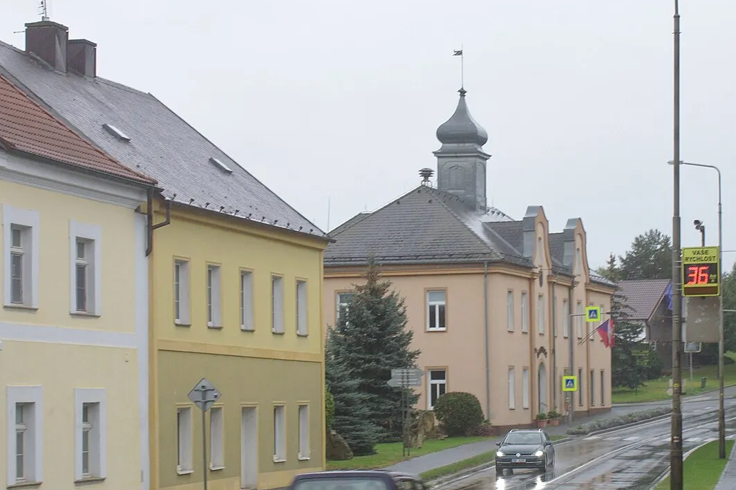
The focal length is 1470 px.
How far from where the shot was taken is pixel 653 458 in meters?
51.2

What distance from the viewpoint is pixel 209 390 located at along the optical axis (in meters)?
27.0

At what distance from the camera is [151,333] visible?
34389 mm

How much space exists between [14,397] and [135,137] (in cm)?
1118

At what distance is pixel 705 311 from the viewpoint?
27.7m

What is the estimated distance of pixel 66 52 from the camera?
4096 centimetres

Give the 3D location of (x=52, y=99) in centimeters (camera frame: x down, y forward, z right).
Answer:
(-354, 3620, -766)

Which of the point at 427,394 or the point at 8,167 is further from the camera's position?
the point at 427,394

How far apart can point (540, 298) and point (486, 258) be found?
337 inches

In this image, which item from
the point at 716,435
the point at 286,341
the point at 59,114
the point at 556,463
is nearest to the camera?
the point at 59,114

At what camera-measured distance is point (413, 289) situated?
2763 inches

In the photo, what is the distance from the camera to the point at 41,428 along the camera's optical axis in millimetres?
29922

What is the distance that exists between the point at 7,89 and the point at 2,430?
788cm

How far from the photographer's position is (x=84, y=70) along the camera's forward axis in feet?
135

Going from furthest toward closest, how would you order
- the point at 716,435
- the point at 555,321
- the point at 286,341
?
the point at 555,321, the point at 716,435, the point at 286,341

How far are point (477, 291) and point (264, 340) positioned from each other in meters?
29.2

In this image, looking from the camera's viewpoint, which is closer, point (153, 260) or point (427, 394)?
point (153, 260)

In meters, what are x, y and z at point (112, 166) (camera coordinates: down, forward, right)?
(-1.73, 32.99, -5.68)

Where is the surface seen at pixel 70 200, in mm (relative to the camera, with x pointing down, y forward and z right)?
(-943, 31405, -6299)

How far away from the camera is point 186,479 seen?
3567 cm

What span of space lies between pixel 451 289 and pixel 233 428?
106 feet

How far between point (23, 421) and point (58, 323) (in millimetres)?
2292

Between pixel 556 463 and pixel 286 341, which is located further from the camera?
pixel 556 463
